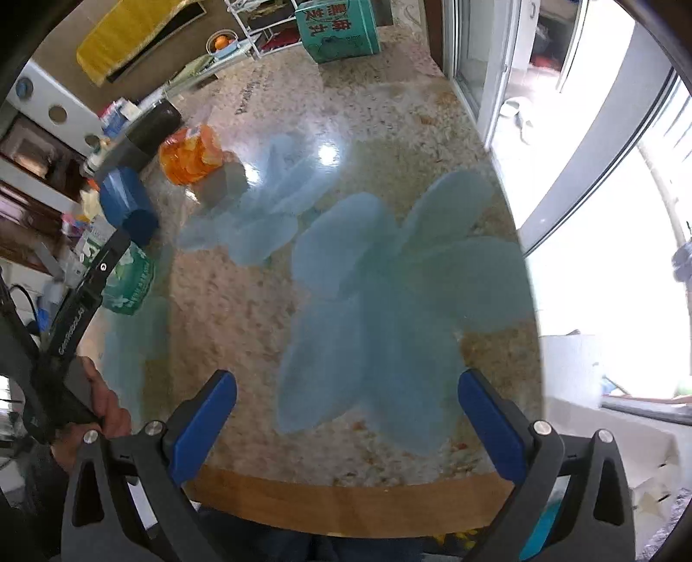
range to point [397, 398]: 16.9 centimetres
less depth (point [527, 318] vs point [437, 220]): Point [527, 318]
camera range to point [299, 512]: 16.2 centimetres
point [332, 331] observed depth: 18.8 centimetres
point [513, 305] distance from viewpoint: 16.3 centimetres
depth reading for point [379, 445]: 16.4 centimetres
